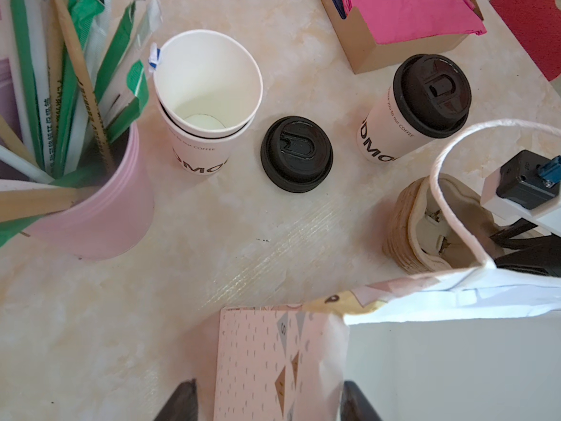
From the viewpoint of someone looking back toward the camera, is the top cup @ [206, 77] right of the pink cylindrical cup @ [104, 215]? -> no
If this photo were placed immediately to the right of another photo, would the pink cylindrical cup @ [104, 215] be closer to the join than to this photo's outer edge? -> yes
